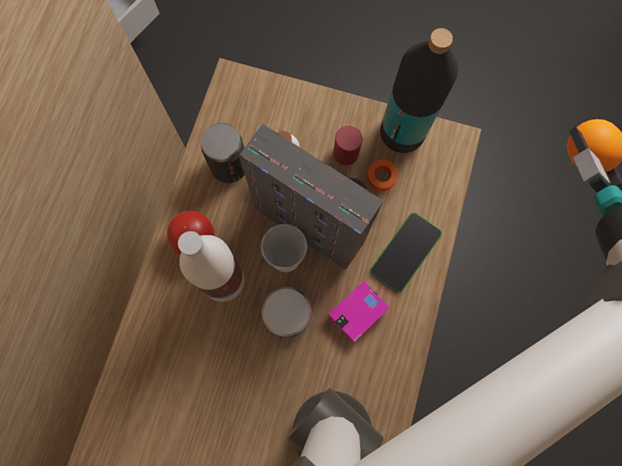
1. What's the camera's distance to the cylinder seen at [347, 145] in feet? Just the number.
3.2
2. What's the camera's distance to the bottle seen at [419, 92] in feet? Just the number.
2.7
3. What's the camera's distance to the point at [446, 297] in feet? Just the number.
5.8
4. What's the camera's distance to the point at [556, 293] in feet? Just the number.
5.8
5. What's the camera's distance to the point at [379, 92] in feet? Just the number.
6.4
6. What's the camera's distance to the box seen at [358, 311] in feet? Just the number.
3.1
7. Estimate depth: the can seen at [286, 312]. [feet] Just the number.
3.1
